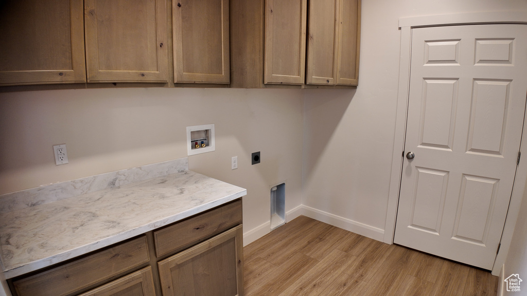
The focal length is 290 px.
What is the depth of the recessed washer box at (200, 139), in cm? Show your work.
Edges: (200, 125), (200, 153)
Physical size: about 21.9 cm
Size in the image = 153 - 125 = 28 px
Depth = focal length * physical size / size in the image = 290 * 21.9 / 28 = 226.8 cm
